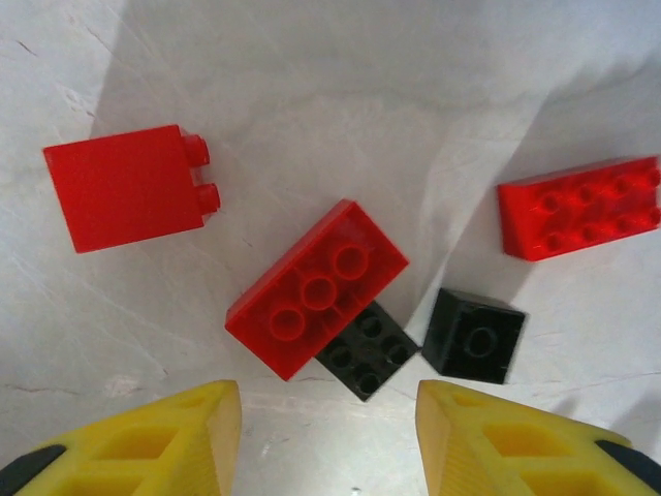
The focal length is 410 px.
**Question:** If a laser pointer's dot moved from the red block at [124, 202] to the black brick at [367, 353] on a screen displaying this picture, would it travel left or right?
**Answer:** right

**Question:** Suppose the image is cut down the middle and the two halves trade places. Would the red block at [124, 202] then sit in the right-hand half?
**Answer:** yes

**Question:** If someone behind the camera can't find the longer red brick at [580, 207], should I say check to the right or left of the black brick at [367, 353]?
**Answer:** right

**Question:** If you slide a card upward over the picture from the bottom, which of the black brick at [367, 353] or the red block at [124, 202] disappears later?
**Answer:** the red block

